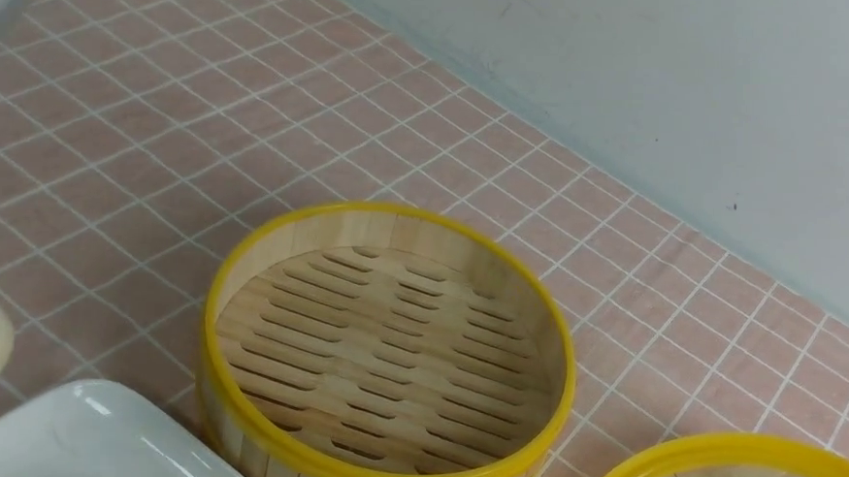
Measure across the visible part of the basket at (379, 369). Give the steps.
Physical size ≈ 21.9 cm
Edges: (212, 282), (548, 458)
Size in pixels = √((548 - 212)² + (458 - 282)²) = 379 px
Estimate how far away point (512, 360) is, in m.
0.578
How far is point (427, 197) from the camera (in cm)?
71.3
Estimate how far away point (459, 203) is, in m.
0.718
